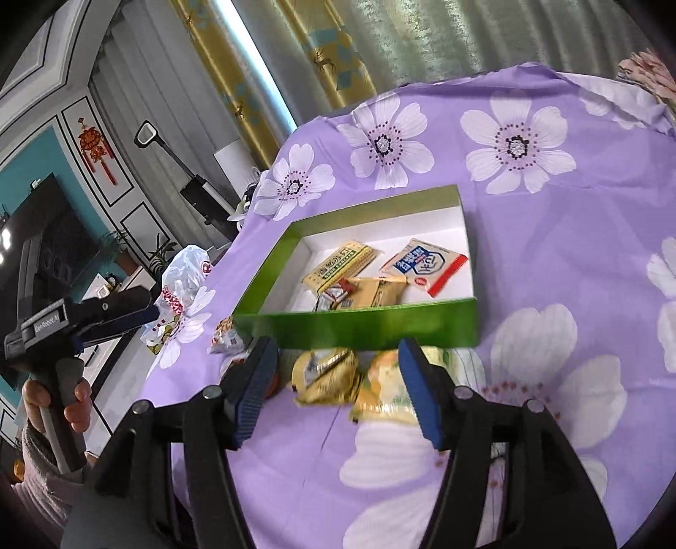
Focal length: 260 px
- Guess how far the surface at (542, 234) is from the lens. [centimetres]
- I'd estimate 25.7 centimetres.
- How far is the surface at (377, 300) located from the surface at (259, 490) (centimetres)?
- It's about 23.5 centimetres.
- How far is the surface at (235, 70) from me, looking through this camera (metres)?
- Maybe 0.878 metres.
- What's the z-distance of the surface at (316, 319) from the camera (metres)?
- 0.243 metres.
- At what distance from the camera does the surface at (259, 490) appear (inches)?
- Somewhere near 6.9 inches.
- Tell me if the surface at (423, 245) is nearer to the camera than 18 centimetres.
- No.
